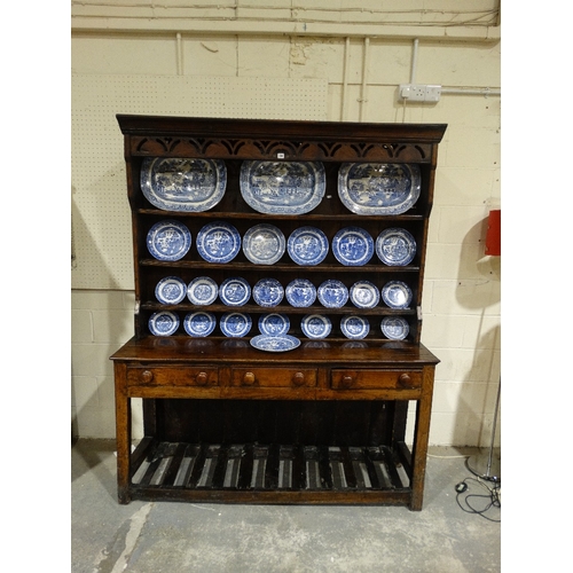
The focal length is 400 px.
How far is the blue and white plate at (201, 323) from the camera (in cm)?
224.6
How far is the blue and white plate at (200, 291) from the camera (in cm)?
224.2
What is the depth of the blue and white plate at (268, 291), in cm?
224.0
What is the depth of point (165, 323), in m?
2.234
